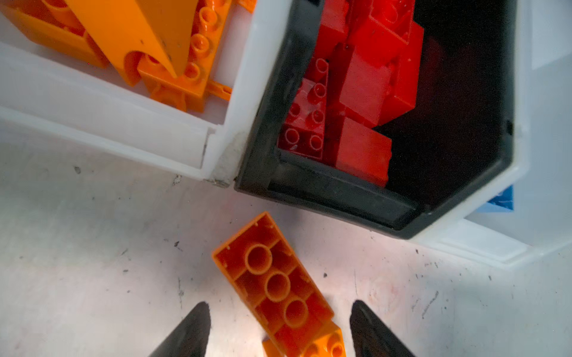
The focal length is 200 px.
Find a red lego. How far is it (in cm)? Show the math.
Pixel: (356, 148)
Endpoints: (326, 136), (389, 162)
Span in pixels = √((389 - 326)² + (162 - 136)²) = 68 px
Real span ≈ 4.4 cm
Depth = focal length · real span / span in pixels = 200 · 4.4 / 68 = 12.9 cm
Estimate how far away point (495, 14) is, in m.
0.111
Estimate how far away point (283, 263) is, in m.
0.104
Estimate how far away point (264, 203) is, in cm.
13.6
